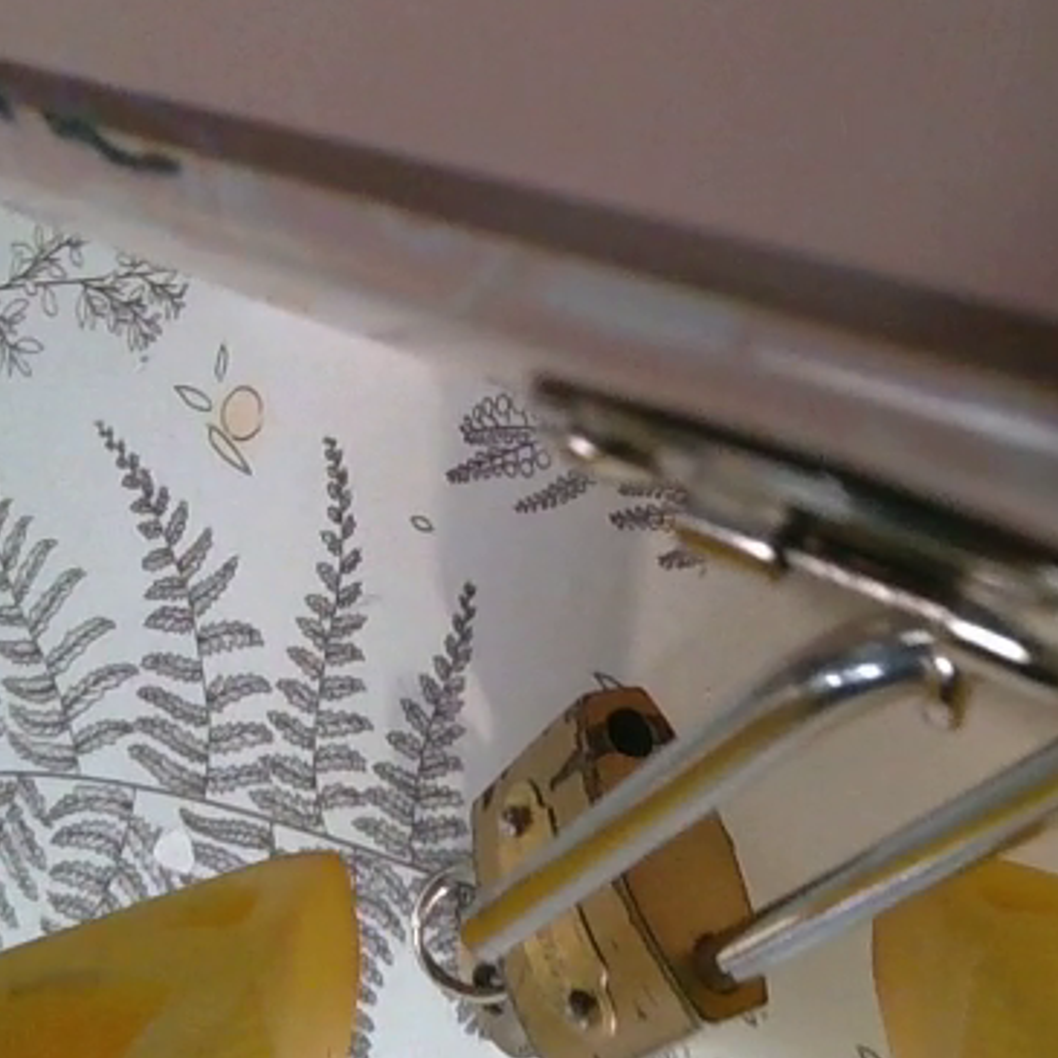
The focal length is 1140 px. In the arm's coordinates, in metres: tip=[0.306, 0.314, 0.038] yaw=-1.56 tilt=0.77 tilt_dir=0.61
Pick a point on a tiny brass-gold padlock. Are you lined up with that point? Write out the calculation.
Tiny brass-gold padlock: pixel (604, 986)
Spot straight below the gripper: (669, 888)
Offset right in the image ≈ -0.007 m
Offset up in the image ≈ -0.009 m
Image right, in the arm's axes = (cos(yaw), sin(yaw)) = (cos(-1.56), sin(-1.56)) = (0.011, -1.000)
Image up, in the arm's axes = (-sin(yaw), cos(yaw)) = (1.000, 0.011)
Move = offset right · image right + offset up · image up = -0.007 · (0.011, -1.000) + (-0.009) · (1.000, 0.011) = (-0.009, 0.007) m
New position = tip + move = (0.306, 0.314) + (-0.009, 0.007) = (0.297, 0.321) m
Length of the move = √((-0.009)² + 0.007²) = 0.011 m
Lined up (within 0.02 m)? 0.011 < 0.02, so yes
